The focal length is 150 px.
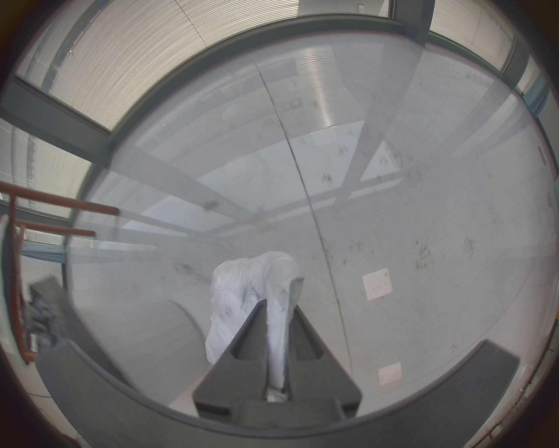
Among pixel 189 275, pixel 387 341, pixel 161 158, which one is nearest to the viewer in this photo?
pixel 387 341

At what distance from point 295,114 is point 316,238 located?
214 mm

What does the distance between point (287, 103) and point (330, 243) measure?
0.855 ft

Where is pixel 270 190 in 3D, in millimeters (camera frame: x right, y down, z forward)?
(-11, -51, 221)

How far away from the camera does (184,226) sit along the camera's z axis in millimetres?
257

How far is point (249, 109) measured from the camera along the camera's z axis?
256 mm

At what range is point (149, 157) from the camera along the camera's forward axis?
1.077ft

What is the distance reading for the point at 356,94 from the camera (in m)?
0.205

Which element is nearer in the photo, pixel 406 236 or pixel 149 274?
pixel 406 236

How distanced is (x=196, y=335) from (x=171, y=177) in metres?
0.324

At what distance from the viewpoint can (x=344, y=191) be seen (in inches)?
7.64

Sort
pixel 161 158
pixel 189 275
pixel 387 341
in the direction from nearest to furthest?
pixel 387 341 → pixel 189 275 → pixel 161 158

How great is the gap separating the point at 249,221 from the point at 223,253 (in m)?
0.067

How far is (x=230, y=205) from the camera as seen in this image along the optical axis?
23.6cm

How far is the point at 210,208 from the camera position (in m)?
0.245

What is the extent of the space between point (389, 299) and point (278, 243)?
0.172 metres

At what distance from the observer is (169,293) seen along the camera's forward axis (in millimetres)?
252

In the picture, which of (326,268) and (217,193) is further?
(217,193)

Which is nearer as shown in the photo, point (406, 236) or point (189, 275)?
point (406, 236)

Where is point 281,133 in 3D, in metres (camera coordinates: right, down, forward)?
(0.007, -0.152, 0.229)

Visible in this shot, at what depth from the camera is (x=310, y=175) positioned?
0.209m

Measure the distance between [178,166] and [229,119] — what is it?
0.494ft

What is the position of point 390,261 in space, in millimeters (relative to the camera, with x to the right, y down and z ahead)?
(148, 47, 167)
